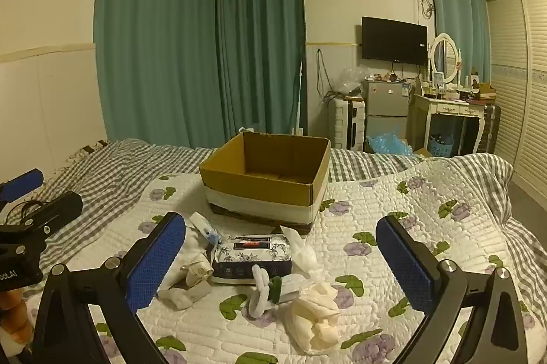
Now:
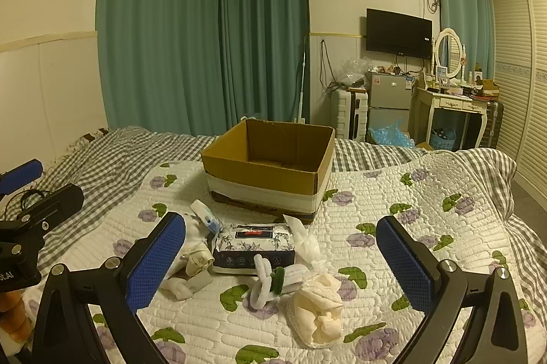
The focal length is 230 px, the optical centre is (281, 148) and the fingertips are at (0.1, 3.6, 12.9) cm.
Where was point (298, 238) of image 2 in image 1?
[294, 248]
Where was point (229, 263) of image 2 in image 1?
[227, 273]
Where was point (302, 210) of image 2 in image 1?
[298, 220]
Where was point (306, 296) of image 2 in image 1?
[303, 304]
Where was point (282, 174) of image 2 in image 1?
[279, 186]
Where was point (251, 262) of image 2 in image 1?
[250, 272]
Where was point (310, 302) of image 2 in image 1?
[307, 310]
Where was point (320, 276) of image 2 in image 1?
[317, 285]
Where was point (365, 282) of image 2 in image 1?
[362, 290]
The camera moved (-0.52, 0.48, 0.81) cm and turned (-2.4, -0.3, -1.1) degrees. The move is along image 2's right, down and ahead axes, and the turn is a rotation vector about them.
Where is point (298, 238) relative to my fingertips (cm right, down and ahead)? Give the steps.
Match in image 1: (294, 248)
Lens distortion: small
With the camera's turn undone = (294, 248) rotated by (2.4, 0.3, 1.1) degrees = (293, 237)
Parallax in x = 293 - 298 = -5 px, too small to triangulate
Estimated depth ≈ 31.2 cm
Right of the camera ≈ 2.4 cm
Down from the camera ≈ 13.0 cm
From the fingertips = (right, down, depth) - fingertips = (2.4, 13.0, 31.2) - (0.1, 3.6, 12.9) = (2.3, 9.4, 18.3) cm
Would the fingertips close on that exact spot? no
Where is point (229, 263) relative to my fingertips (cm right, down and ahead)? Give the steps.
Match in image 1: (227, 273)
Lens distortion: too large to triangulate
Estimated depth ≈ 27.1 cm
Right of the camera ≈ -6.9 cm
Down from the camera ≈ 15.2 cm
From the fingertips = (right, down, depth) - fingertips = (-6.9, 15.2, 27.1) - (0.1, 3.6, 12.9) = (-7.0, 11.6, 14.2) cm
Would the fingertips close on that exact spot? no
